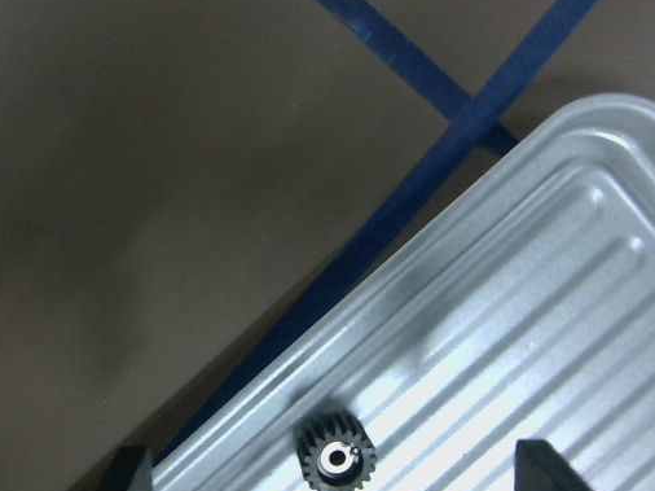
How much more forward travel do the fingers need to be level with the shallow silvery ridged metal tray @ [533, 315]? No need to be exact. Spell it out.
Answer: one inch
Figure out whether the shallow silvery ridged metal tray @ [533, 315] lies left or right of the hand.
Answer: right
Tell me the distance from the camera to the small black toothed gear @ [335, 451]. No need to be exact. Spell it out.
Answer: seven inches
